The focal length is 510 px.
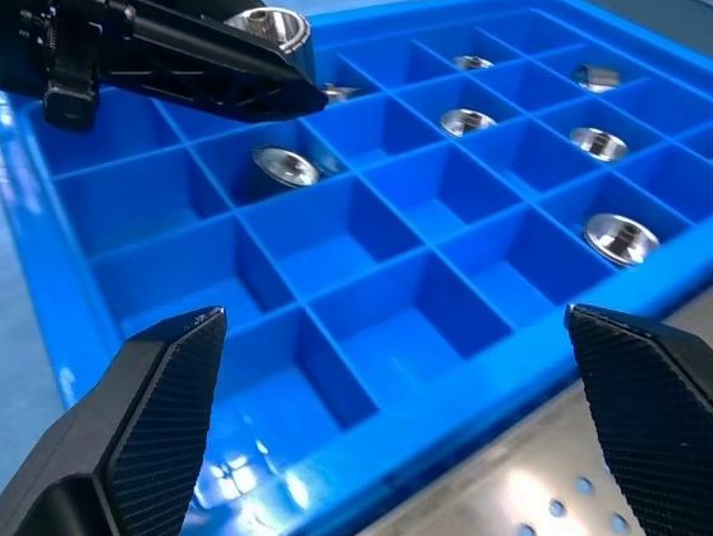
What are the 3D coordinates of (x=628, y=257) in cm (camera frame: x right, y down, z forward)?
(11.9, -0.5, 22.6)

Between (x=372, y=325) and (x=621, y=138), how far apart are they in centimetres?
18.1

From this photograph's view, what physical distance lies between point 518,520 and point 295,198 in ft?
0.475

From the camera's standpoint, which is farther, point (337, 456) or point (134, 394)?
point (337, 456)

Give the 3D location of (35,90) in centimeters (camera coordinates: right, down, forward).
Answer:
(-10.4, -5.7, 15.7)

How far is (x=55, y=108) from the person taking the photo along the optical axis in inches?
5.69

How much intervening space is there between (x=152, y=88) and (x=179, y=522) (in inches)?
5.33

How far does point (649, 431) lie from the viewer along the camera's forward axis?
0.262ft

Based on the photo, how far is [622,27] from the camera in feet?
1.030

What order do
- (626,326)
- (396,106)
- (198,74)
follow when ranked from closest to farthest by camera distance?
(626,326), (198,74), (396,106)

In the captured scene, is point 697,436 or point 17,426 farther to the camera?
point 17,426

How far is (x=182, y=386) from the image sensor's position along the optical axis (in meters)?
0.078

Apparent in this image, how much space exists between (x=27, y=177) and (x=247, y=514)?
0.488 ft

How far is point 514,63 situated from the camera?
0.312 meters

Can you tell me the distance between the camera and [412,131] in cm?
26.8

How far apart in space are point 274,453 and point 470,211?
0.150 meters

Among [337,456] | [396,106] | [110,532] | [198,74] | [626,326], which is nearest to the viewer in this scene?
[110,532]

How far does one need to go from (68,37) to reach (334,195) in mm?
118

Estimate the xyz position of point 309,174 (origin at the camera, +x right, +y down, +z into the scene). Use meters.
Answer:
(-0.022, -0.044, 0.238)

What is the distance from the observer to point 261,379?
19.0 centimetres

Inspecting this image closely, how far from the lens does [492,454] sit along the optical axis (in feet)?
0.568

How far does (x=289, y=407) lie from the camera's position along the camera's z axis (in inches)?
7.35

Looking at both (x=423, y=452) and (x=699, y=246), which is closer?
(x=423, y=452)
